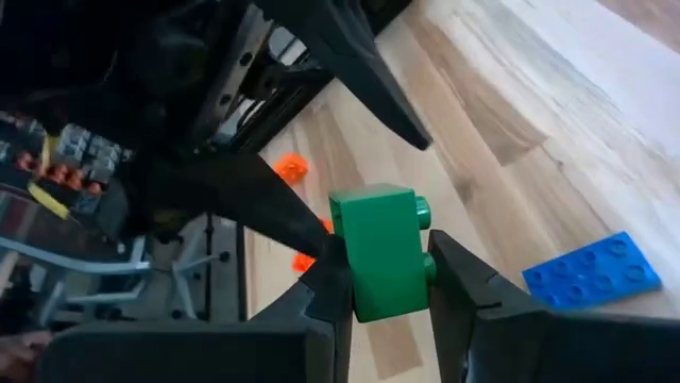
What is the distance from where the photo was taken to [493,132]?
0.306 meters

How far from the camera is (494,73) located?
1.072ft

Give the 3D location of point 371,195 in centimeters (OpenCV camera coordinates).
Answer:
(0.7, 0.0, 9.0)

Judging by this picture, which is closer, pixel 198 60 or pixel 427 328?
pixel 198 60

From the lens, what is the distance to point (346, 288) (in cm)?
7.6

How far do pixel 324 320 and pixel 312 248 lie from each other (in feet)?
0.260

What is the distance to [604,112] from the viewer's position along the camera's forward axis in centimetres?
24.9

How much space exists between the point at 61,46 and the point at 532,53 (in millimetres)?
334

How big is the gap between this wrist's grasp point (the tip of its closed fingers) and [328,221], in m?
0.283

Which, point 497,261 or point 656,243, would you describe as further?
point 497,261

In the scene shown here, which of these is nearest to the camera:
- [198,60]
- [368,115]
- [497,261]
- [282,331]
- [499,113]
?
[282,331]

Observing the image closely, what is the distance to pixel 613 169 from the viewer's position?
23.3 cm

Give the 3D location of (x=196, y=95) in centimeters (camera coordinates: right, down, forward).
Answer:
(-6.1, -4.1, 14.1)

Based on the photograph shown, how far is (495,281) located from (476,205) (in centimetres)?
23.4

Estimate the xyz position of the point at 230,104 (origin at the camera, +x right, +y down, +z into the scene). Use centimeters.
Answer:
(-5.0, -3.9, 15.0)

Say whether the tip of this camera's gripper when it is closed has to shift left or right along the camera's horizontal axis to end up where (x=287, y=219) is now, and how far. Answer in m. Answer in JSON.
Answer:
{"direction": "left", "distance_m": 0.035}

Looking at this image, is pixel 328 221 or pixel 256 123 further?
pixel 256 123

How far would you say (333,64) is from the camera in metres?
0.113

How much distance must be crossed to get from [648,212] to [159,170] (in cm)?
27.5

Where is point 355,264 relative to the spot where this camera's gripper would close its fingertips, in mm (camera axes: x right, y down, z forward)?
(-8, -1, -23)

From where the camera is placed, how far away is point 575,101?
266 mm

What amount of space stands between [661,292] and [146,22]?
288 mm

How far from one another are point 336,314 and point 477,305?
1.03 inches

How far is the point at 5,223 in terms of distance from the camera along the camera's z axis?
1.334m

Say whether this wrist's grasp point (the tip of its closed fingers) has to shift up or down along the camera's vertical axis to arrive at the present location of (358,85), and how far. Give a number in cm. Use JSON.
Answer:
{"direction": "up", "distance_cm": 5.4}

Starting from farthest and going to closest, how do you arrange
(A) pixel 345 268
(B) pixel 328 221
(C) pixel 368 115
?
(C) pixel 368 115 → (B) pixel 328 221 → (A) pixel 345 268

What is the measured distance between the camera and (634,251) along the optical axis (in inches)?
7.71
